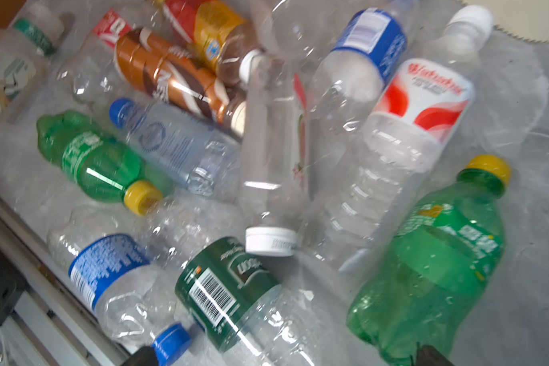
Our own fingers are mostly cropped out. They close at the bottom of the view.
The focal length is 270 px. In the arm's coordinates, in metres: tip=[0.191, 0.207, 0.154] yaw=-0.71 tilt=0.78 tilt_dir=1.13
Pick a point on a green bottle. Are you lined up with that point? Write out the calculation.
Green bottle: pixel (410, 308)
Where the gripper would land if it went straight down: (326, 318)
Offset right in the image ≈ 0.058 m
Offset up in the image ≈ 0.011 m
Image right, in the arm's axes = (cos(yaw), sin(yaw)) = (cos(-0.71), sin(-0.71)) = (0.758, -0.652)
Image up, in the arm's axes = (-sin(yaw), cos(yaw)) = (0.652, 0.758)
Move = offset right × image right + offset up × image up = 0.058 × (0.758, -0.652) + 0.011 × (0.652, 0.758) = (0.051, -0.029) m
New position = tip + move = (0.191, 0.207) + (0.051, -0.029) = (0.242, 0.178) m
Distance to move = √(0.051² + (-0.029)²) = 0.059 m
Lined up (within 0.02 m)? 0.059 ≥ 0.02, so no
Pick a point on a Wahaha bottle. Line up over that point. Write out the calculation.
Wahaha bottle: pixel (386, 163)
Where the gripper would land if it went straight down: (326, 318)
Offset right in the image ≈ 0.053 m
Offset up in the image ≈ 0.102 m
Image right, in the arm's axes = (cos(yaw), sin(yaw)) = (cos(-0.71), sin(-0.71)) = (0.758, -0.652)
Image up, in the arm's axes = (-sin(yaw), cos(yaw)) = (0.652, 0.758)
Move = offset right × image right + offset up × image up = 0.053 × (0.758, -0.652) + 0.102 × (0.652, 0.758) = (0.107, 0.043) m
New position = tip + move = (0.191, 0.207) + (0.107, 0.043) = (0.298, 0.250) m
Distance to move = √(0.107² + 0.043²) = 0.115 m
Already lined up (within 0.02 m)? 0.115 ≥ 0.02, so no
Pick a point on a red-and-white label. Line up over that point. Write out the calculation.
Red-and-white label: pixel (111, 28)
Where the gripper would land if it went straight down: (326, 318)
Offset right in the image ≈ -0.214 m
Offset up in the image ≈ 0.279 m
Image right, in the arm's axes = (cos(yaw), sin(yaw)) = (cos(-0.71), sin(-0.71)) = (0.758, -0.652)
Image up, in the arm's axes = (-sin(yaw), cos(yaw)) = (0.652, 0.758)
Move = offset right × image right + offset up × image up = -0.214 × (0.758, -0.652) + 0.279 × (0.652, 0.758) = (0.020, 0.351) m
New position = tip + move = (0.191, 0.207) + (0.020, 0.351) = (0.211, 0.558) m
Distance to move = √(0.020² + 0.351²) = 0.352 m
Already lined up (within 0.02 m)? 0.352 ≥ 0.02, so no
